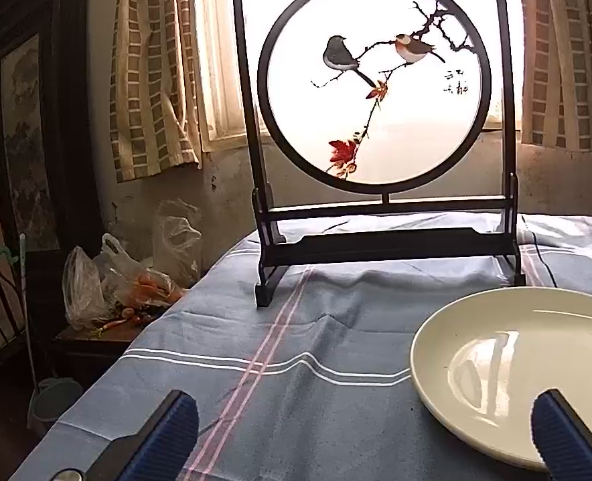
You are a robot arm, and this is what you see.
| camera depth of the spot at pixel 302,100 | 51cm |
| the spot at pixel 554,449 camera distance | 8cm |
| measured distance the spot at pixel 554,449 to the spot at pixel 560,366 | 30cm |
